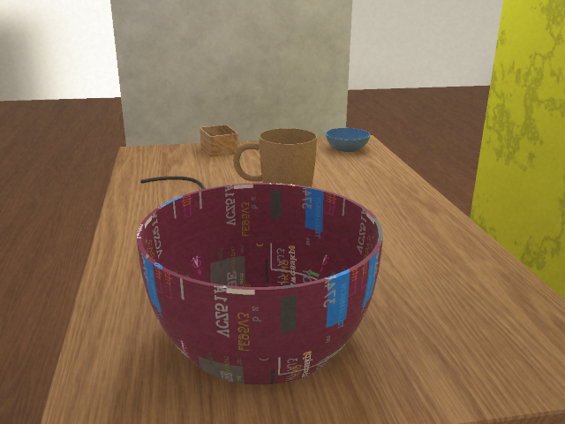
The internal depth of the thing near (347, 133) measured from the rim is 2.4 cm.
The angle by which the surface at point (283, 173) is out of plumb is 5°.
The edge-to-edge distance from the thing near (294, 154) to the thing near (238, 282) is 21.7 cm.
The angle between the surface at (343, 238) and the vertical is 7°.
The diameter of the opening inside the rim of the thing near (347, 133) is 8.3 cm.
